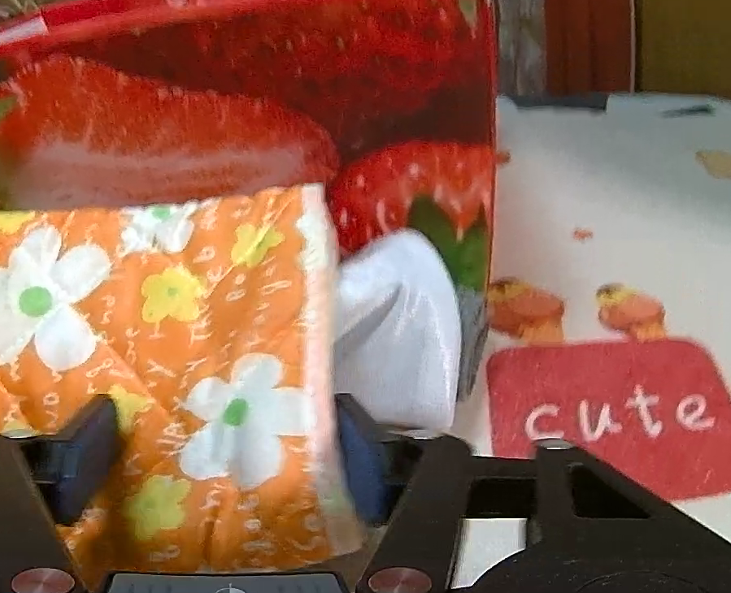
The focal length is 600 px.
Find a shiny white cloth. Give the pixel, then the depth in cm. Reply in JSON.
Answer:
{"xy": [402, 337], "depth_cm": 18.6}

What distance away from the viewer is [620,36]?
2.007ft

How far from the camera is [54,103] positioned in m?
0.217

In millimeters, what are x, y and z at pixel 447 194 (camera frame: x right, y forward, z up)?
(33, 235, 39)

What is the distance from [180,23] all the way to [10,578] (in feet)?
0.653

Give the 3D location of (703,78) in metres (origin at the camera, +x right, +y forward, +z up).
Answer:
(0.408, 0.595, 0.237)

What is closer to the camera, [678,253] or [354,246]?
[354,246]

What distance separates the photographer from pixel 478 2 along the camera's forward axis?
193 millimetres

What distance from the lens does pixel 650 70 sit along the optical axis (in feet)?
2.040

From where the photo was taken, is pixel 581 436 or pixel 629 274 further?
pixel 629 274

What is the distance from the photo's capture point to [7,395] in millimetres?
145

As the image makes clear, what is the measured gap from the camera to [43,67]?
20.8 centimetres

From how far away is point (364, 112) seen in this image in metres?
0.218

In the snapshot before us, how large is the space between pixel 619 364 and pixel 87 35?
0.794ft

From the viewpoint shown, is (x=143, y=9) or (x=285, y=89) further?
(x=143, y=9)

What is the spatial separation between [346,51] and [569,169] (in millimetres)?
225

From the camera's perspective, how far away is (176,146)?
0.747ft

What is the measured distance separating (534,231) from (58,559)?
29.2 centimetres
